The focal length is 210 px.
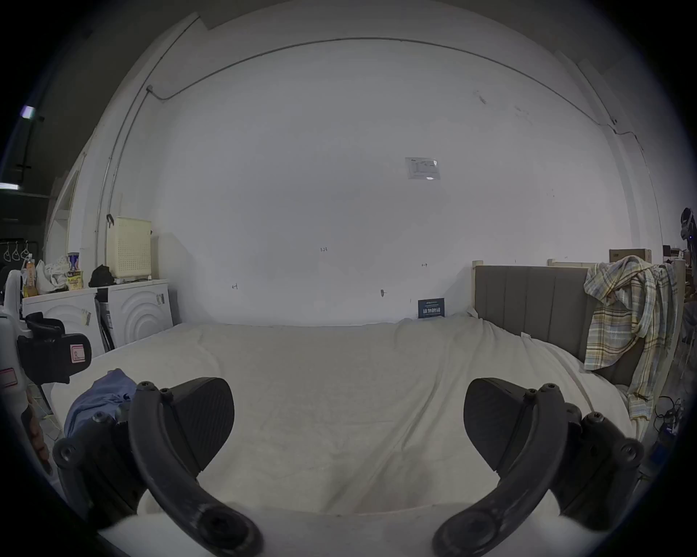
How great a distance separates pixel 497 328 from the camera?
0.788 m

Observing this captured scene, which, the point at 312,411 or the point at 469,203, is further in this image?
the point at 469,203

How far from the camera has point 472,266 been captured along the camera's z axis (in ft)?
3.887

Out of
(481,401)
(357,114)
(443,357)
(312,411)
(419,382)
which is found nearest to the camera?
(481,401)

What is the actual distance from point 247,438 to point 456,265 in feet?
4.424

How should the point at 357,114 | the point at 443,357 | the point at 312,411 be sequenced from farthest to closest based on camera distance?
the point at 357,114, the point at 443,357, the point at 312,411

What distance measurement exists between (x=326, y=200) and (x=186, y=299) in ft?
4.388

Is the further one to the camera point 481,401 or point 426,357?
point 426,357

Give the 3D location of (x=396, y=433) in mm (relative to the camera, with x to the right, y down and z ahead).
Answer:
(98, 319, 339)

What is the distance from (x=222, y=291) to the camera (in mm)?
1298

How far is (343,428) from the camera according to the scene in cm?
37.5

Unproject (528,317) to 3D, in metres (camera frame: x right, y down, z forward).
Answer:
(0.729, 0.157, 0.616)

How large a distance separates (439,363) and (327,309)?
2.600 ft

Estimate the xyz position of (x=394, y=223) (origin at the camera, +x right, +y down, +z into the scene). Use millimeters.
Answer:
(286, -338, 1223)

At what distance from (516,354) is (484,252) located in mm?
879

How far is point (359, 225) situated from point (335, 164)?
1.449 ft

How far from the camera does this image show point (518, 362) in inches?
18.54

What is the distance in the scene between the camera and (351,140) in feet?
3.923

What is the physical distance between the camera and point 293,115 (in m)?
1.193

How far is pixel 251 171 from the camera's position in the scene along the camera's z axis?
1.238m

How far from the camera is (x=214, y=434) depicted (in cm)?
5.5

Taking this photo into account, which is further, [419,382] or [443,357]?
[443,357]

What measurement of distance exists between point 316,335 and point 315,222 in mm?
680
